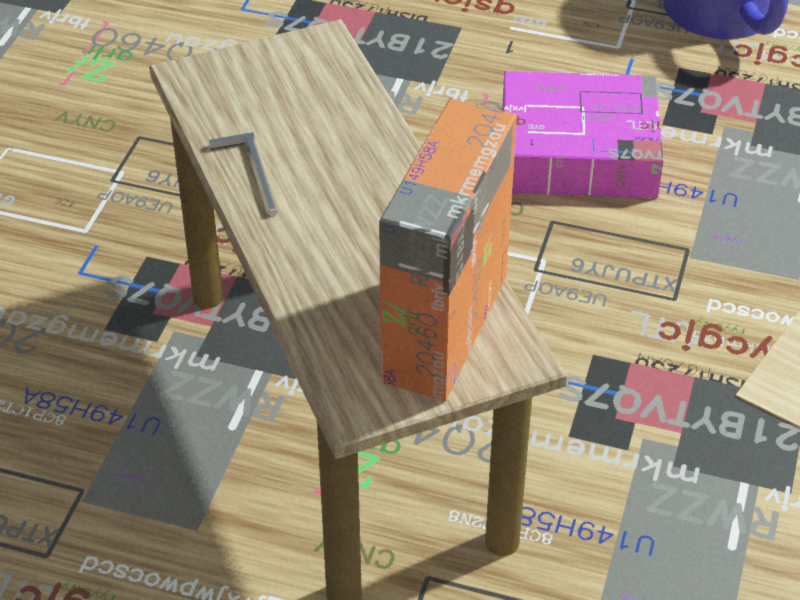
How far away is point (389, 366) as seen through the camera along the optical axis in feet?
1.985

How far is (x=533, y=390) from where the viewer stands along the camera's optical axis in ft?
2.021

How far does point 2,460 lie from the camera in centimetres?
75.4

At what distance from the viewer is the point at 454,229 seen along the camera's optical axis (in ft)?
1.809

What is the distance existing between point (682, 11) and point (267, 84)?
33.1 cm

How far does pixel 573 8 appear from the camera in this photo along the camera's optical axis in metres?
0.990

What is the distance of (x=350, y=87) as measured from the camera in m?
0.733

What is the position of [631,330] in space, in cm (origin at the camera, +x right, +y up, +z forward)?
(11.2, -1.5, 81.0)

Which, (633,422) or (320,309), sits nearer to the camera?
(320,309)

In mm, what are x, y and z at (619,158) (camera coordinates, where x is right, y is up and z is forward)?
(112, 72, 856)

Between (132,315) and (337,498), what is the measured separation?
0.701ft

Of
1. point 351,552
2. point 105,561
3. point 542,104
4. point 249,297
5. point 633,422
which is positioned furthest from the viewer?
point 542,104

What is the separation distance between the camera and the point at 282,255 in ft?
2.166

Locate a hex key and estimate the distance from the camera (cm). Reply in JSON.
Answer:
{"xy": [255, 163], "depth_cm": 69.2}

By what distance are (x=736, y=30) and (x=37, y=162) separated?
0.401 metres

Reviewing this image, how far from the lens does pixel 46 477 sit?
747 mm

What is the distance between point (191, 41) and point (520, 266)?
0.257m

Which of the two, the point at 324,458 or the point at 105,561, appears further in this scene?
the point at 105,561
